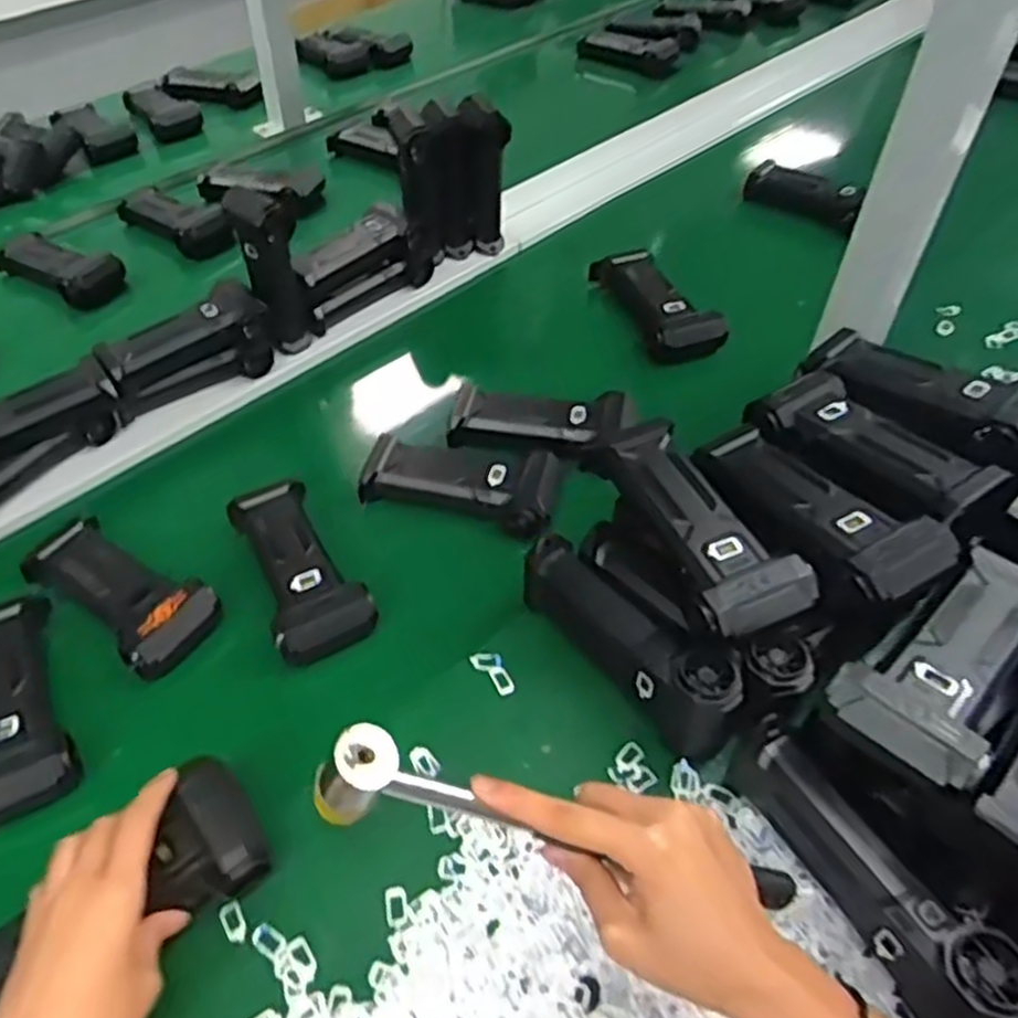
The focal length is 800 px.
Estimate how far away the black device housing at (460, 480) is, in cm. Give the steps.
Edges: (367, 457), (556, 503)
True span ≈ 16.0 cm
Span in pixels = sqrt((556 - 367)^2 + (503 - 457)^2) = 195 px
Depth = focal length * true span / span in pixels = 800 * 16.0 / 195 = 65.6 cm
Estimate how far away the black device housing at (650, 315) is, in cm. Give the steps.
Edges: (606, 256), (707, 357)
True span ≈ 14.2 cm
Span in pixels = sqrt((707 - 606)^2 + (357 - 256)^2) = 143 px
Depth = focal length * true span / span in pixels = 800 * 14.2 / 143 = 79.4 cm
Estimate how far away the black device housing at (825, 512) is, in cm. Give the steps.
Edges: (696, 452), (944, 576)
True span ≈ 17.3 cm
Span in pixels = sqrt((944 - 696)^2 + (576 - 452)^2) = 277 px
Depth = focal length * true span / span in pixels = 800 * 17.3 / 277 = 50.0 cm
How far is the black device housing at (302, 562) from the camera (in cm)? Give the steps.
Edges: (273, 484), (336, 653)
True span ≈ 13.6 cm
Span in pixels = sqrt((336 - 273)^2 + (653 - 484)^2) = 180 px
Depth = focal length * true span / span in pixels = 800 * 13.6 / 180 = 60.4 cm
